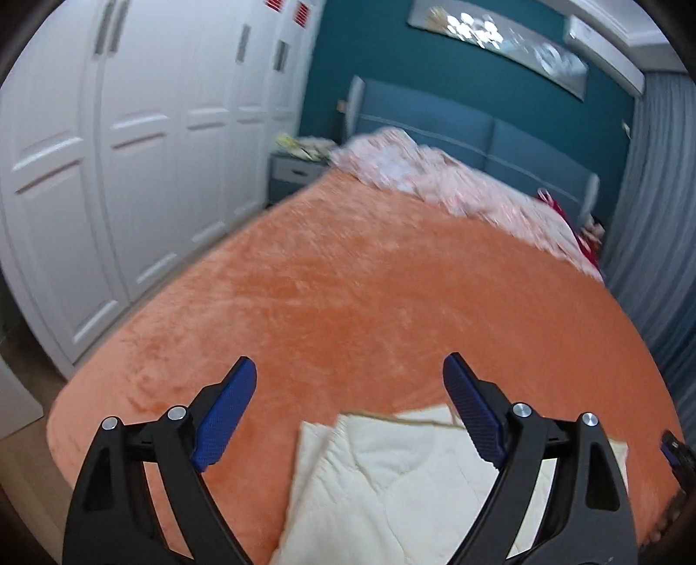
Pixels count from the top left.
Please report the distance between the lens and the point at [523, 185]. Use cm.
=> The point at [523, 185] sits about 142.5 cm away.
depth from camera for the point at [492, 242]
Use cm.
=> Depth: 100.5 cm.
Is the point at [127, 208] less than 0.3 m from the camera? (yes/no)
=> No
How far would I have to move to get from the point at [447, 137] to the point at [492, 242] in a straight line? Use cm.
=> Just about 86.8 cm.
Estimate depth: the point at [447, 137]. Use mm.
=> Close to 1444 mm.
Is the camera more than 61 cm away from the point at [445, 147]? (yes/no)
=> Yes
